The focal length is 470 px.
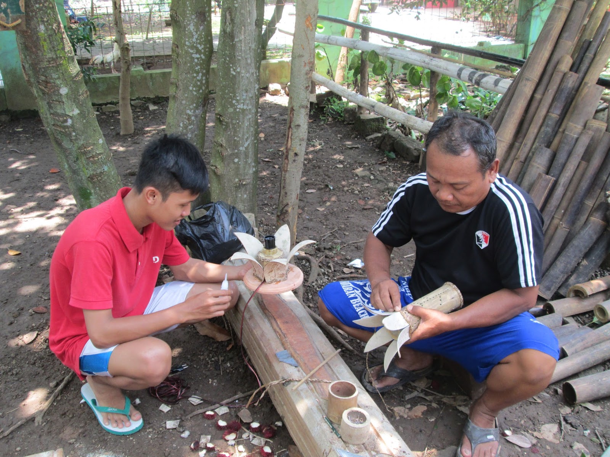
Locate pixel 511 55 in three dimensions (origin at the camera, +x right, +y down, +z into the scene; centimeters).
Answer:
(408, -341, 936)

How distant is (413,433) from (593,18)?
3292 millimetres

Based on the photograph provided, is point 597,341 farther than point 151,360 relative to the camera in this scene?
Yes

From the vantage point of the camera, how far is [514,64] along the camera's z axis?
432 centimetres

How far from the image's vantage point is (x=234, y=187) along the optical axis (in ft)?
11.9

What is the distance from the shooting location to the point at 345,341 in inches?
122

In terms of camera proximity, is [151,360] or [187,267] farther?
[187,267]

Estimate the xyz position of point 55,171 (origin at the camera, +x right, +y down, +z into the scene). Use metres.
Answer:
(-3.04, -0.69, 5.77)

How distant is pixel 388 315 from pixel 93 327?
1.31 m

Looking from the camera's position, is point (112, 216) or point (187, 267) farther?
point (187, 267)

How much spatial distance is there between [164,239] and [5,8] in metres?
1.34

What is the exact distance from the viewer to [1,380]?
2.76 m

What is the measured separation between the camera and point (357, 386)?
2170mm

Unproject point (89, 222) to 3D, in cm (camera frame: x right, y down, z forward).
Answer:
(-96, -2, 212)

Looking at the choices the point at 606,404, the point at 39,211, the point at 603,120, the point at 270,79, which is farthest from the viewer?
the point at 270,79

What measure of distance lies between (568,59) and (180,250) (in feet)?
10.3

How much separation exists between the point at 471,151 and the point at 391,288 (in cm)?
77

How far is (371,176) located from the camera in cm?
565

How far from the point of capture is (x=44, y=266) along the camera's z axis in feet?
12.6

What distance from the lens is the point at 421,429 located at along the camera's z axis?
2490mm

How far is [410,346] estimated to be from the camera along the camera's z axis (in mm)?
2578

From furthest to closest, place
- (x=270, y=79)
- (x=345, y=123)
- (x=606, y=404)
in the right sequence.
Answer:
(x=270, y=79) > (x=345, y=123) > (x=606, y=404)

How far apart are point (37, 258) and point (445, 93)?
15.0 feet
